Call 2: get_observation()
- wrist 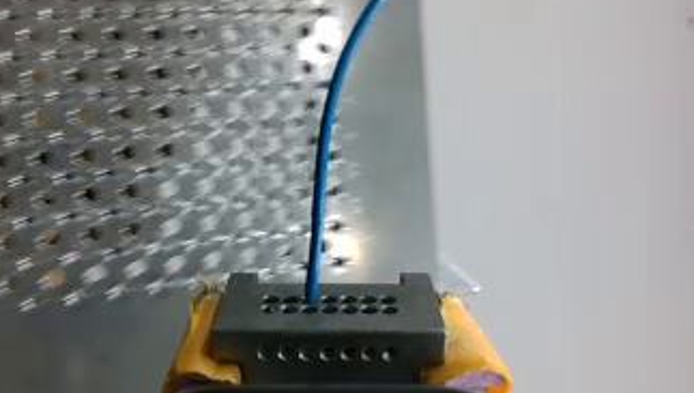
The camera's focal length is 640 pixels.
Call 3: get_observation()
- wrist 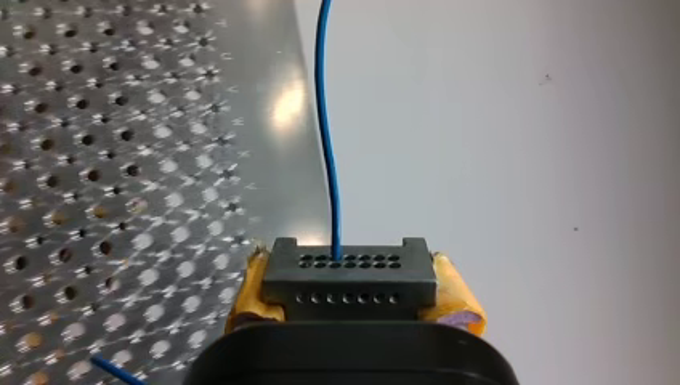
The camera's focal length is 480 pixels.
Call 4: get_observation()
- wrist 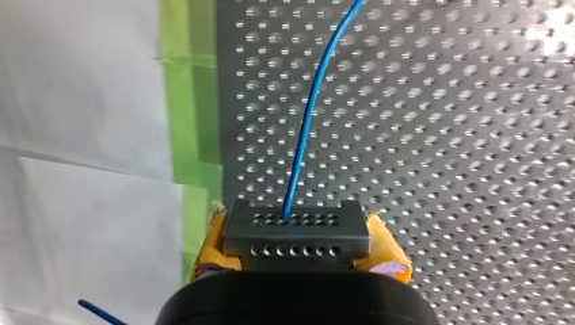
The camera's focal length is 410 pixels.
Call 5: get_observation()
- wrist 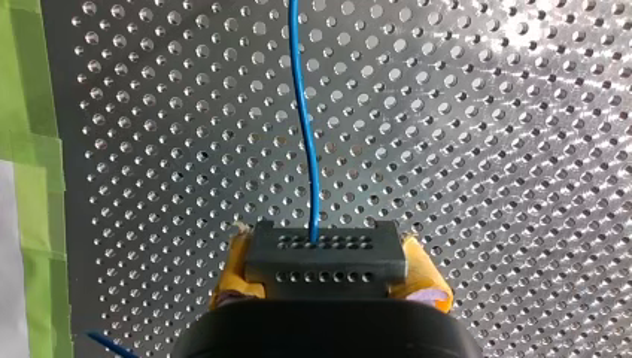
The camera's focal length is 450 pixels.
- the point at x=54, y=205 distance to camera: 37.8 cm
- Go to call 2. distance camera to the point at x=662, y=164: 46.3 cm
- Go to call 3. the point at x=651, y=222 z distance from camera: 44.3 cm
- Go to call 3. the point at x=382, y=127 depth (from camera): 34.6 cm
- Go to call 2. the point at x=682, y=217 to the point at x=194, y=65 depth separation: 12.6 cm
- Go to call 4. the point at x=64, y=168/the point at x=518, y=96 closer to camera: the point at x=518, y=96
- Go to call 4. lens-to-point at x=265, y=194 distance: 40.1 cm
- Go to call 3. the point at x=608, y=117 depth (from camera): 43.0 cm
